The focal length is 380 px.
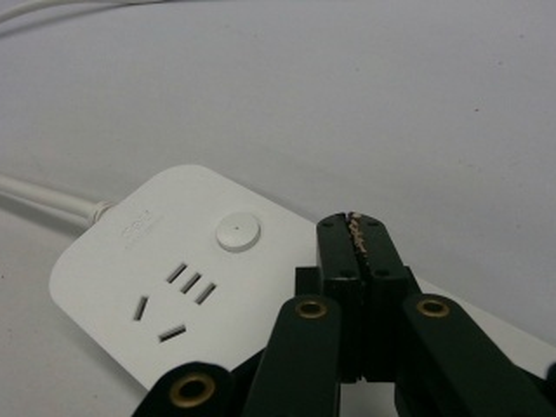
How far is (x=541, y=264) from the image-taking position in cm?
13.7

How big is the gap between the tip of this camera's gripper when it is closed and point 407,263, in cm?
5.0

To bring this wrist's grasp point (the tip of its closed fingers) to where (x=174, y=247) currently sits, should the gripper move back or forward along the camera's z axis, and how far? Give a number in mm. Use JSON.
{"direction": "forward", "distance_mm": 18}

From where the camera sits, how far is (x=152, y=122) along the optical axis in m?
0.221

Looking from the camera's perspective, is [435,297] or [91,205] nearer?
[435,297]

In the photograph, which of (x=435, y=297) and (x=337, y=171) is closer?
(x=435, y=297)

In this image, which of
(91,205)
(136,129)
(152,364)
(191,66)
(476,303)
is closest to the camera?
(152,364)

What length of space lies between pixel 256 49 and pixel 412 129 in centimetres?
12.6

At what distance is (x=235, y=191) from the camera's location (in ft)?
0.462

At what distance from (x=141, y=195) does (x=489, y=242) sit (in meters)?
0.137

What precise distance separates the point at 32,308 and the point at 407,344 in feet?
0.498

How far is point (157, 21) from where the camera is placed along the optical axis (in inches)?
11.73

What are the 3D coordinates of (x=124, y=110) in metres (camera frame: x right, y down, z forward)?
(-0.090, -0.058, 0.232)

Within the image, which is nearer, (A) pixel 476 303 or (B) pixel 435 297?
(B) pixel 435 297

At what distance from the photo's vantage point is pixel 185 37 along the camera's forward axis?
27.8 cm

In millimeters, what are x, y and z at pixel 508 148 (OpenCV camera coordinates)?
(113, -29, 175)

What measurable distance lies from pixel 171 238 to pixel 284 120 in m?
0.104

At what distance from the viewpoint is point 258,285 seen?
0.385 ft

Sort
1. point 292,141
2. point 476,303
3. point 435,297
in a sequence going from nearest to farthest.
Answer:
point 435,297 → point 476,303 → point 292,141

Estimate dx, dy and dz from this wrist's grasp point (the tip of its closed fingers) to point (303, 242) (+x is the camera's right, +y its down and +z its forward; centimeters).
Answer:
(-1.1, 0.5, 1.4)

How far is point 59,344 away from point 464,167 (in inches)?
7.24

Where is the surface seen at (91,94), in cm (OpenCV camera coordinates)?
(-11.6, -7.1, 24.7)

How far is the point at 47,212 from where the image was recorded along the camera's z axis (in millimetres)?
187

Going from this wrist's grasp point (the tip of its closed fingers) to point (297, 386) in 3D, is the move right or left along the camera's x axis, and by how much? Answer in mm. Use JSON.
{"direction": "left", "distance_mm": 16}

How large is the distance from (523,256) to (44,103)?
27.7 centimetres

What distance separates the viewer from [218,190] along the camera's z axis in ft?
0.466

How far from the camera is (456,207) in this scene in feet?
0.521
